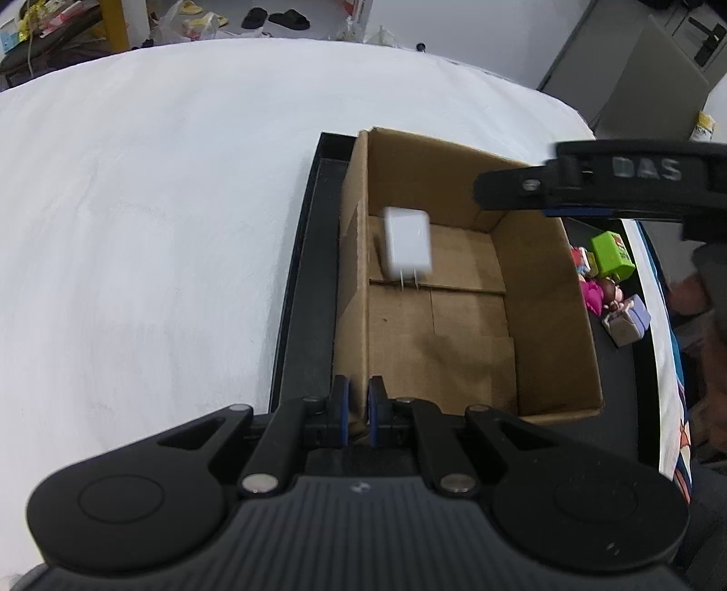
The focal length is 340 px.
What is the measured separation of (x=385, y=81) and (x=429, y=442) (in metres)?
0.537

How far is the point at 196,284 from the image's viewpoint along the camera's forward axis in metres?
0.277

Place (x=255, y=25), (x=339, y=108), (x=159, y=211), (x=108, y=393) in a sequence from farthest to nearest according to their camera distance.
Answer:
(x=255, y=25), (x=339, y=108), (x=159, y=211), (x=108, y=393)

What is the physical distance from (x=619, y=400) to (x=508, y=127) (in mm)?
439

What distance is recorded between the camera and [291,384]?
250 millimetres

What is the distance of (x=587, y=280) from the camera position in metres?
0.344

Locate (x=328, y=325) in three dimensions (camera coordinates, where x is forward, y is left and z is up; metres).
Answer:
(0.275, 0.023, -0.022)

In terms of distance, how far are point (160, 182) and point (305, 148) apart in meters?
0.171

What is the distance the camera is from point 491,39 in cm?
149.8

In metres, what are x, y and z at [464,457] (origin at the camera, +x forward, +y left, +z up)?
(0.065, -0.023, -0.034)

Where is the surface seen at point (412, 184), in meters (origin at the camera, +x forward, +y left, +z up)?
(0.276, -0.048, 0.098)

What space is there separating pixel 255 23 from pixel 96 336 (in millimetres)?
2570

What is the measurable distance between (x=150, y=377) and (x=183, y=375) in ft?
0.102

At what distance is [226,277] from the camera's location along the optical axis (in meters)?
0.284

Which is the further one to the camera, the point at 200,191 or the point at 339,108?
the point at 339,108

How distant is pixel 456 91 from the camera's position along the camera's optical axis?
48.2cm

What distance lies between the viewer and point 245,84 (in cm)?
40.3

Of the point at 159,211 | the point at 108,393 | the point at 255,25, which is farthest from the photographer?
the point at 255,25

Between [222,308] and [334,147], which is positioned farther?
[334,147]

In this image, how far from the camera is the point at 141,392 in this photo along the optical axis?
9.05 inches

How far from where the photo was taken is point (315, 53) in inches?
18.17

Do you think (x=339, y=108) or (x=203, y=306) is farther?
(x=339, y=108)

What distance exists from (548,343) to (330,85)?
441 millimetres
